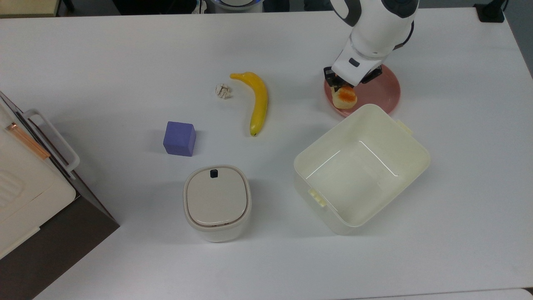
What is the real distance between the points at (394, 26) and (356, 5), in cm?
8.0
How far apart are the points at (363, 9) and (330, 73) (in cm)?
21.5
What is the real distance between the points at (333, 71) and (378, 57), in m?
0.146
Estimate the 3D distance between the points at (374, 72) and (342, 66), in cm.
17.2
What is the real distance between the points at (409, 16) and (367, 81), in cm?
29.2
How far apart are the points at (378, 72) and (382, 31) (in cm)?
23.2
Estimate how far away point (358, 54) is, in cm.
72.6
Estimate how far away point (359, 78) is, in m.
0.729
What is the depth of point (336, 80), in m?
0.898
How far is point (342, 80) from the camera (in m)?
0.870
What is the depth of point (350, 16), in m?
0.674
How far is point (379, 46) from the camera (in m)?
0.672
